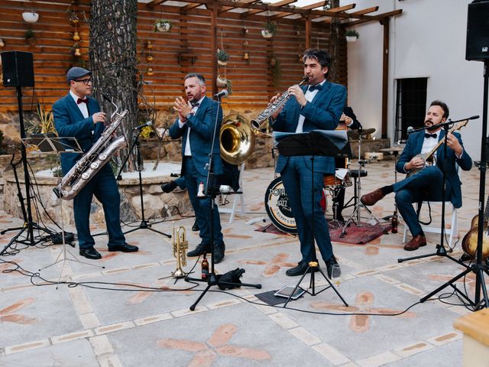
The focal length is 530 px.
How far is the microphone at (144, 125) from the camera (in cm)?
539.5
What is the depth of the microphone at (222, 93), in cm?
383.7
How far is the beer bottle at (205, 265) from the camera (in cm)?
415.6
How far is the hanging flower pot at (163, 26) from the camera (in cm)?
1126.6
